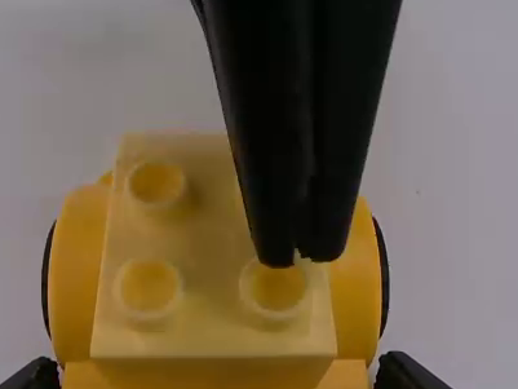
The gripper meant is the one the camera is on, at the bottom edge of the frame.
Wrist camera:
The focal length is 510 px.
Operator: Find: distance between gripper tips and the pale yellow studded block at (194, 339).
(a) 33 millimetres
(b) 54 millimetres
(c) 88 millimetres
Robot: a
